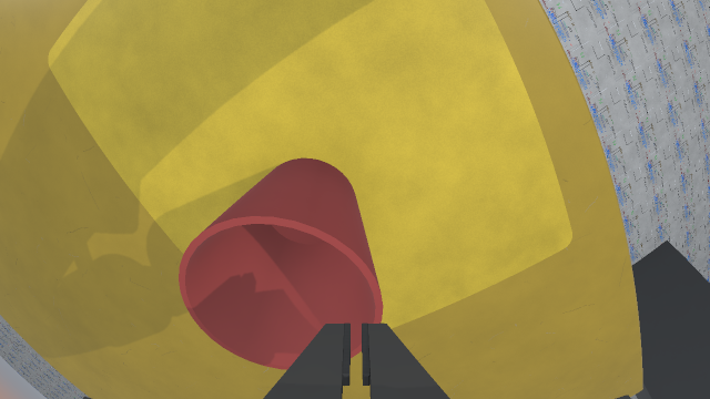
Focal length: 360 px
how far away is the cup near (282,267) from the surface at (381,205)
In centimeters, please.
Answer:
6.9 centimeters
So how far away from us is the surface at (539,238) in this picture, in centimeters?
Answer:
22.4 centimeters
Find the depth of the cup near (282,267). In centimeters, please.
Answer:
20.5 centimeters
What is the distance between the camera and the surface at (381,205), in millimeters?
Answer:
216 millimeters
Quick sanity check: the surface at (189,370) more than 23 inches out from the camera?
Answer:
Nope
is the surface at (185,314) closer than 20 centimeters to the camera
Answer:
Nope
